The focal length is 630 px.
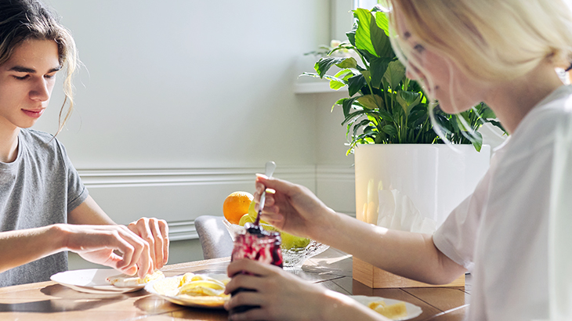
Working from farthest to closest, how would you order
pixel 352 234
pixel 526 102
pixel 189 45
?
pixel 189 45, pixel 352 234, pixel 526 102

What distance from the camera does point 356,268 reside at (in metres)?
1.30

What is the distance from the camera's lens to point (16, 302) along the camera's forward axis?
3.26 ft

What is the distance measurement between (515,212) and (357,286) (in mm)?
589

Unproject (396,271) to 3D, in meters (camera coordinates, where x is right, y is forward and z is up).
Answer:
(0.20, 1.16, -0.20)

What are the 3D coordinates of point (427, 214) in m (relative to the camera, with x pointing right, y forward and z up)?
(0.29, 1.31, -0.11)

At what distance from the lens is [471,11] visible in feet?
2.51

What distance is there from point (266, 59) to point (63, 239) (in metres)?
1.96

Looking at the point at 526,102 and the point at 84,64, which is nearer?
the point at 526,102

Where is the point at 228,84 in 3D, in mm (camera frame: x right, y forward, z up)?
(-255, 2759, 337)

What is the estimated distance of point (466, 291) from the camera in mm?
1242

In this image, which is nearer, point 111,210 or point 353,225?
point 353,225

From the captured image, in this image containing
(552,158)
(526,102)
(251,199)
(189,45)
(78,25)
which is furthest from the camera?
(189,45)

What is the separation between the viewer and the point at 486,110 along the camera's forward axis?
1356 millimetres

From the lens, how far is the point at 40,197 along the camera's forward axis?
1618 millimetres

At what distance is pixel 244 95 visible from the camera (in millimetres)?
2837

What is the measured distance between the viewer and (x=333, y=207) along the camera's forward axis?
311cm

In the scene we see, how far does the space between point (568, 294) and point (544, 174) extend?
0.42ft

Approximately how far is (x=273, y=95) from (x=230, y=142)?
362 mm

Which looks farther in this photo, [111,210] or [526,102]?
[111,210]

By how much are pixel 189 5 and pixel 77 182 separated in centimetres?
112

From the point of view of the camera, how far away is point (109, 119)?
2291mm

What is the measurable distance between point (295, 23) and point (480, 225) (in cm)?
244
